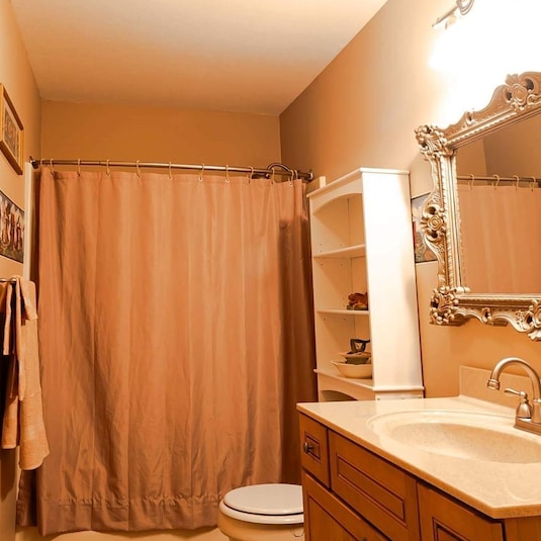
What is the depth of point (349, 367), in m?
2.113
